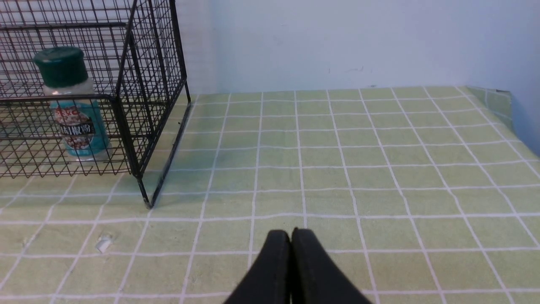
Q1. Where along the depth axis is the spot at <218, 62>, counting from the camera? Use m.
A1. 0.557 m.

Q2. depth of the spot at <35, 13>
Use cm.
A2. 51.2 cm.

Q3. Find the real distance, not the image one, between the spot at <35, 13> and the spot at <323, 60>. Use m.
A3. 0.398 m.

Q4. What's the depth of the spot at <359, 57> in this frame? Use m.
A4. 0.562 m.

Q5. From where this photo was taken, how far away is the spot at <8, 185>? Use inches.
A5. 15.7 in.

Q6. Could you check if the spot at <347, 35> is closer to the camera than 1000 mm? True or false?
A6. True.

